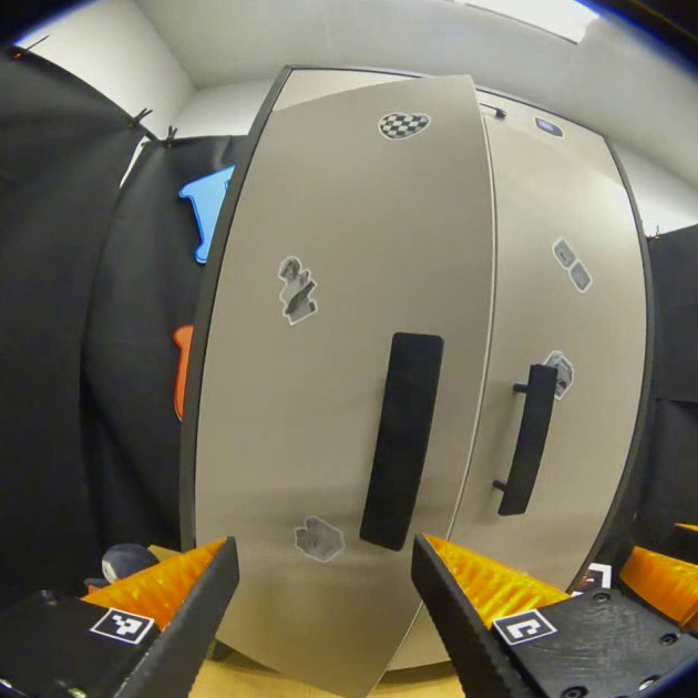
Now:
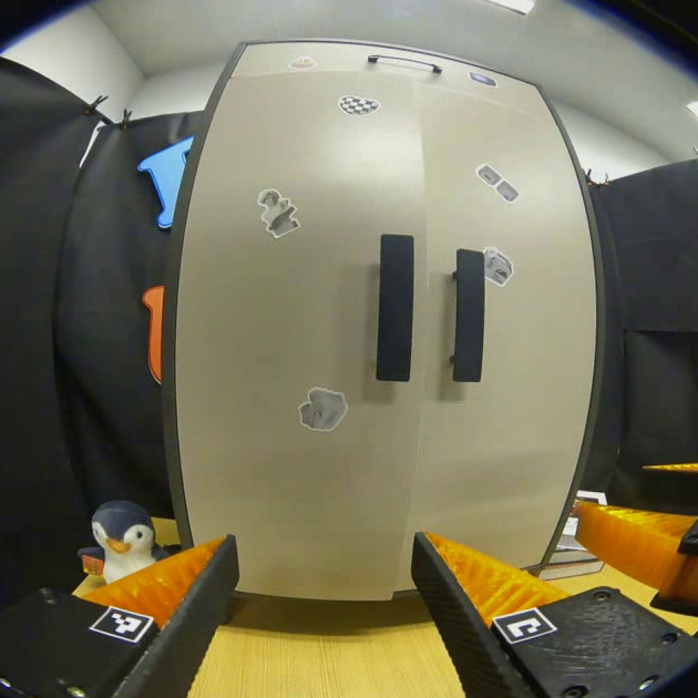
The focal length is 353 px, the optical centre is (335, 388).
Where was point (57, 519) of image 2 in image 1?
[66, 536]
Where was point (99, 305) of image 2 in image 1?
[129, 335]
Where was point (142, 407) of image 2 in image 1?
[162, 441]
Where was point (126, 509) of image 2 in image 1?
[135, 553]
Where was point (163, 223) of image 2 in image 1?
[200, 257]
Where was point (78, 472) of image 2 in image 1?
[93, 495]
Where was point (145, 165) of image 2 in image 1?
[187, 191]
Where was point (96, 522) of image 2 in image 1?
[104, 561]
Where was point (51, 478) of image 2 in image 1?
[65, 500]
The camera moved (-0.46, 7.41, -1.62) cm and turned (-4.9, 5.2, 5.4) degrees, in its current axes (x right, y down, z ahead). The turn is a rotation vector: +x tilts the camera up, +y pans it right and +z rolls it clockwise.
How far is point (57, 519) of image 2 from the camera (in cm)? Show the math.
Same point in image 1: (66, 536)
Lens distortion: too large to triangulate
Depth ≈ 59.7 cm
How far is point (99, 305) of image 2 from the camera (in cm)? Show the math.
Same point in image 1: (129, 335)
Lens distortion: too large to triangulate
Depth ≈ 71.0 cm
